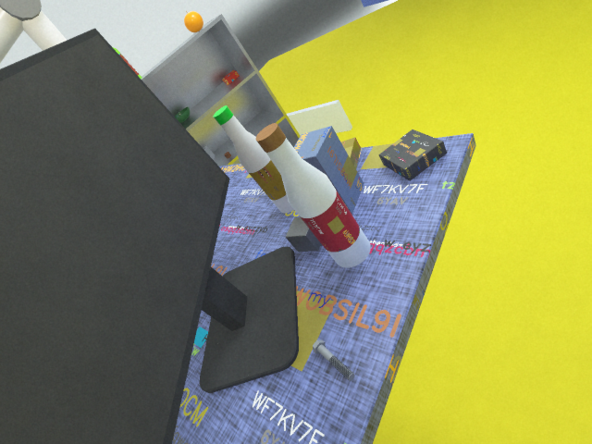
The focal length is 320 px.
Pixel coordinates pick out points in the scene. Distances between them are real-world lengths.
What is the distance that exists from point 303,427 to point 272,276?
0.233m

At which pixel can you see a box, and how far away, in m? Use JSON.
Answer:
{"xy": [413, 154], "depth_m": 0.521}

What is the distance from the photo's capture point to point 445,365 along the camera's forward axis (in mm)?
1148

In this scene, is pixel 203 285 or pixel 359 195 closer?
pixel 203 285

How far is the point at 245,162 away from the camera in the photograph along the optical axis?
1.886ft

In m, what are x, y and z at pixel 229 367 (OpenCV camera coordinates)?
(-0.095, 0.209, 0.455)

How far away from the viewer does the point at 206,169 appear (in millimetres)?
574

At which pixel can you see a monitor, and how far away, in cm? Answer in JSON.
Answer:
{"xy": [117, 259], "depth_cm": 33.1}

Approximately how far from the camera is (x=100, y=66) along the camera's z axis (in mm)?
438

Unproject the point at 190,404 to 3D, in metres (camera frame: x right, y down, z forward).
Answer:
(-0.154, 0.266, 0.462)

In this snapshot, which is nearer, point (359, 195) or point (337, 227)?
point (337, 227)

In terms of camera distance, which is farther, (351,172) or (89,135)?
(351,172)

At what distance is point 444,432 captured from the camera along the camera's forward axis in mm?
1026

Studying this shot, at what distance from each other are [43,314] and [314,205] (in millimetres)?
279

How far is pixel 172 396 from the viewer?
1.050 ft

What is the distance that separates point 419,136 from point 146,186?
438 mm

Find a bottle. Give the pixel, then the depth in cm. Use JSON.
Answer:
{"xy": [315, 201], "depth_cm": 38.7}

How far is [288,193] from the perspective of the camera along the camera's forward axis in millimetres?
397

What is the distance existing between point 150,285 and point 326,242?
226 millimetres

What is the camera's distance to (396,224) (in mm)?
477
